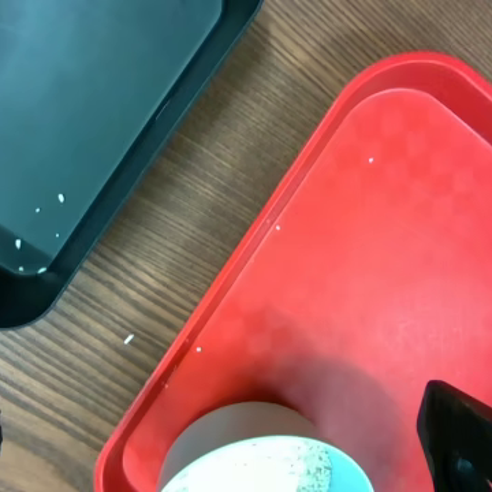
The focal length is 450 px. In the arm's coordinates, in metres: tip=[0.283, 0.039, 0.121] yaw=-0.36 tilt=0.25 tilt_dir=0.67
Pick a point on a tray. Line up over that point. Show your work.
Tray: at (439, 260)
Spot straight below the gripper: (174, 252)
Offset right in the image: about 0.144 m
Offset up in the image: about -0.008 m
Image right, in the arm's axes = (cos(yaw), sin(yaw)) = (cos(-0.36), sin(-0.36)) = (0.936, -0.352)
Image up, in the arm's axes = (-sin(yaw), cos(yaw)) = (0.352, 0.936)
Move = offset right * image right + offset up * image up = 0.144 * (0.936, -0.352) + (-0.008) * (0.352, 0.936) = (0.132, -0.058) m
New position = tip + move = (0.283, 0.039) + (0.132, -0.058) = (0.415, -0.019) m
Length of the move = sqrt(0.132^2 + (-0.058)^2) = 0.144 m
Lined up before the move (within 0.02 m)? 0.144 >= 0.02, so no
